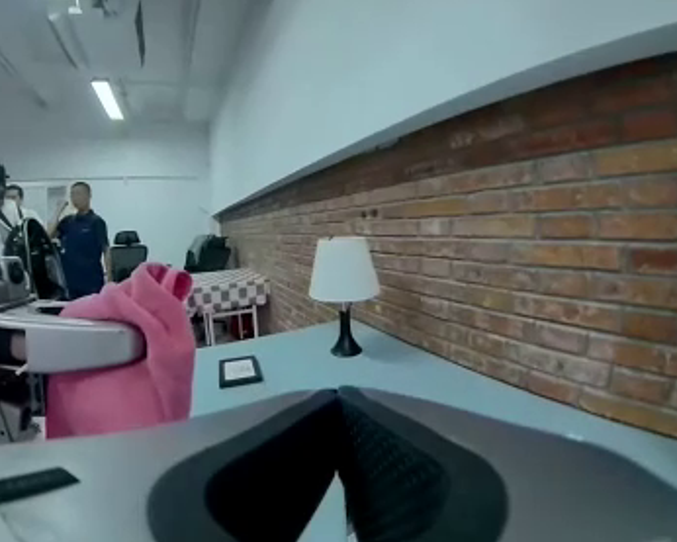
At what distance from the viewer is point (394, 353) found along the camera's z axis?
0.884 metres

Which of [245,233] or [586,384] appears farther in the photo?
[245,233]

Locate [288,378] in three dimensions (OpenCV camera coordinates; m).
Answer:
(-0.131, 0.287, 0.761)

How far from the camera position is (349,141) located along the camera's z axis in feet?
2.845

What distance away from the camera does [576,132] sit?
0.427 meters

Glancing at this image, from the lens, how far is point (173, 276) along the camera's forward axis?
18.9cm

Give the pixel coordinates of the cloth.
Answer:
(118,400)

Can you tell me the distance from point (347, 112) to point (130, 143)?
451.0 cm

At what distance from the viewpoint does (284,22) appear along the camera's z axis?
121.8cm

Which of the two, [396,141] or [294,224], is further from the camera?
[294,224]

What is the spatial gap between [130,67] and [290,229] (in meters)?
2.331

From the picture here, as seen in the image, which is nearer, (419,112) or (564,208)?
(564,208)

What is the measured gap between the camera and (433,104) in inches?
22.16

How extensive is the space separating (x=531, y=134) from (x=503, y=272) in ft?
1.028

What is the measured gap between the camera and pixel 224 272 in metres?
2.634

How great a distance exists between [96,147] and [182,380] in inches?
205.28

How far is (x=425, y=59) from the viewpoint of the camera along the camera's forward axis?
551 mm

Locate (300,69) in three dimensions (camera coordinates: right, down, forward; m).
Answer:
(-0.173, -0.890, 1.115)
